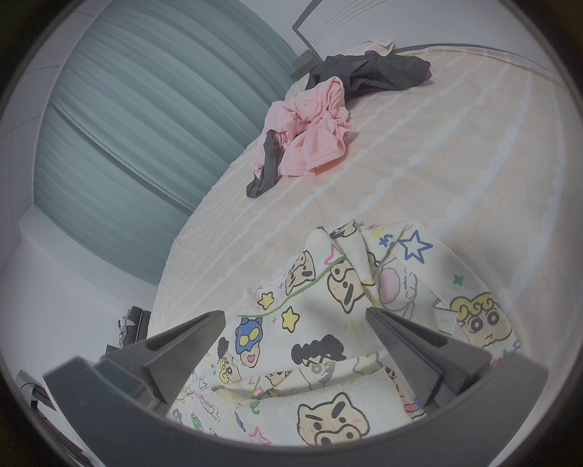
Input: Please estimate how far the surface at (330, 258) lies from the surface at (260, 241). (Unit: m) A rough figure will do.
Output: 0.17
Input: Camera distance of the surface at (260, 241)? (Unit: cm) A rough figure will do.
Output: 27
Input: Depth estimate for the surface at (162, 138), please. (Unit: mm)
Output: 992
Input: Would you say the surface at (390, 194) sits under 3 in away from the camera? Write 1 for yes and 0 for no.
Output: 0
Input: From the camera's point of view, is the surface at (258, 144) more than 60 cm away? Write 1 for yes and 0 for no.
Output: 0
